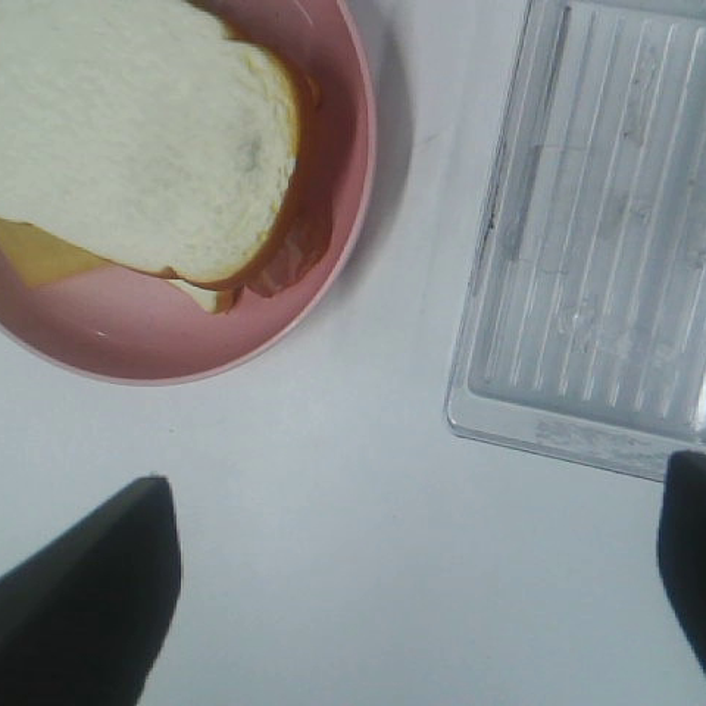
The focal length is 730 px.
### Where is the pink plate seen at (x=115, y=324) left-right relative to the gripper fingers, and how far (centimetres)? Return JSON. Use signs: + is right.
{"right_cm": -12.8}

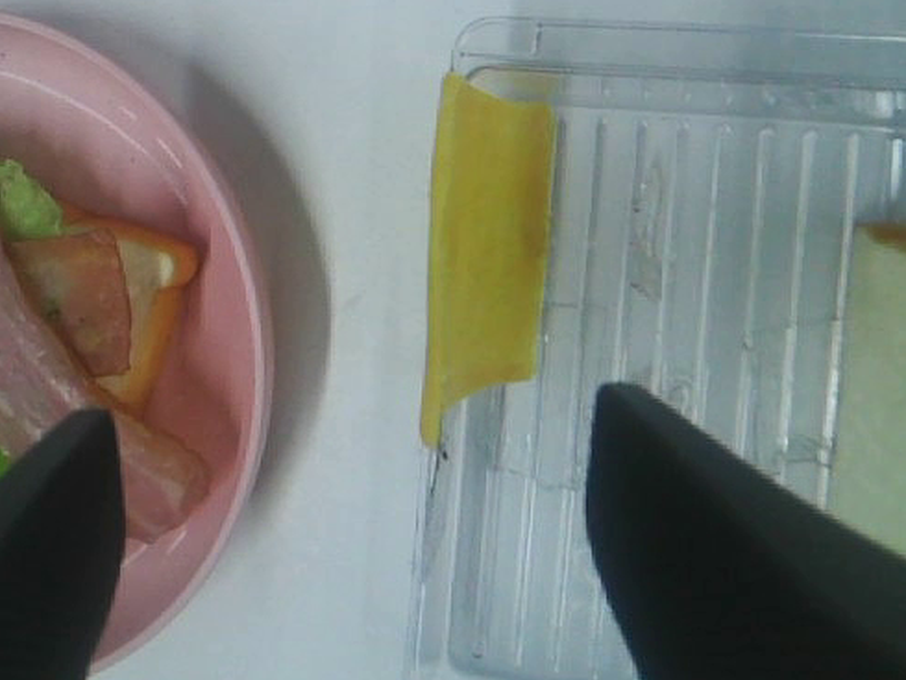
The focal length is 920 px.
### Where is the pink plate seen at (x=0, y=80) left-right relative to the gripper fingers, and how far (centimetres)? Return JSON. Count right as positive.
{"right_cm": -10.4}

